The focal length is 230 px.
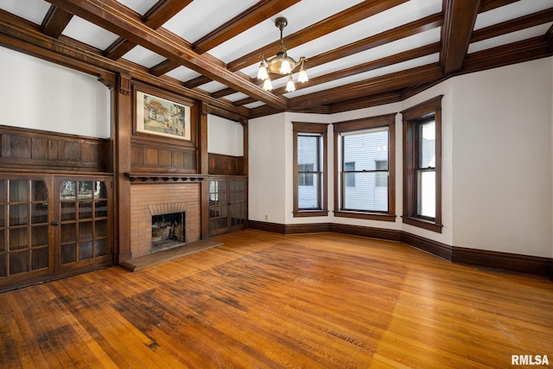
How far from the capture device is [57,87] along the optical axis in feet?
10.6

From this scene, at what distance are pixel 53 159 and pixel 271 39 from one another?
134 inches

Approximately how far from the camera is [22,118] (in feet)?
9.62

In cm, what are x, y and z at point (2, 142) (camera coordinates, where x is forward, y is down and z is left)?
(279, -51, 333)

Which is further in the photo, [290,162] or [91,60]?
[290,162]

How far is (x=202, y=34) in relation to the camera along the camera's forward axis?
2.94m

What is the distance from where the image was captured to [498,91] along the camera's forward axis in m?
3.31

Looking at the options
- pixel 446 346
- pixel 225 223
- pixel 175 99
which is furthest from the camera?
pixel 225 223

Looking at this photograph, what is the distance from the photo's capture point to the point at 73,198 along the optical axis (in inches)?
124

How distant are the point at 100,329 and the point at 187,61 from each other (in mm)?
3224

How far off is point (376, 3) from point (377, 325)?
123 inches

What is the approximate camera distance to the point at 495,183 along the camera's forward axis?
3.35m

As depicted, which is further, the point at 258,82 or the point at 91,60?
the point at 258,82

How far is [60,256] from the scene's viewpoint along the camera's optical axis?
3.05m

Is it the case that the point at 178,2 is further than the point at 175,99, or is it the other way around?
the point at 175,99

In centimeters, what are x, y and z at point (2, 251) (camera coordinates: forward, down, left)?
(265, 77, 317)

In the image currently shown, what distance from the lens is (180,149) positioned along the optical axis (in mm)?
4648

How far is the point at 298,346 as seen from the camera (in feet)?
5.96

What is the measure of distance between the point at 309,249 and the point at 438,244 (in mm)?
2161

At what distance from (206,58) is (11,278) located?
3689 millimetres

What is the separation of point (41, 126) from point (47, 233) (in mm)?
1424

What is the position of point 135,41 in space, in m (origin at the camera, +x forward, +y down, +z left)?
(2.75, -1.72, 1.69)

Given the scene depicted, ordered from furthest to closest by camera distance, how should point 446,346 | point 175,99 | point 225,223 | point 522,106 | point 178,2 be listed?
point 225,223 → point 175,99 → point 522,106 → point 178,2 → point 446,346
